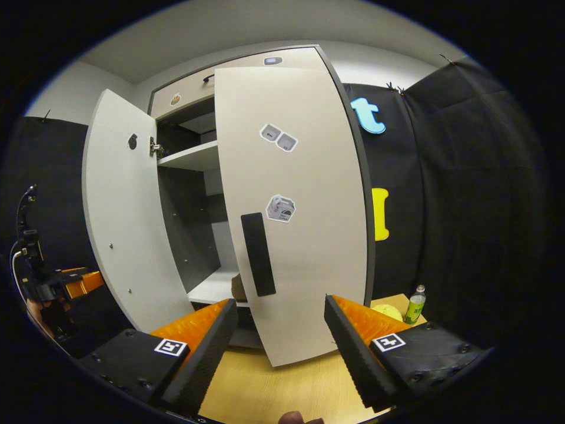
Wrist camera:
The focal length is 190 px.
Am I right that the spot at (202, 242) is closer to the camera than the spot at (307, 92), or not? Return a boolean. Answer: false
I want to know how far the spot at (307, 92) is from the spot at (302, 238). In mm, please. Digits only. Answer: 350
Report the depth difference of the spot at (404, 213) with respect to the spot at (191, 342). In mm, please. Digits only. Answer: 893
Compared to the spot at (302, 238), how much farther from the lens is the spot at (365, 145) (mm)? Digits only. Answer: 588
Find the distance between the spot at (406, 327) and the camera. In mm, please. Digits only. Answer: 71
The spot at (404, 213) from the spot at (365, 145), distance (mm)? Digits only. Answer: 503
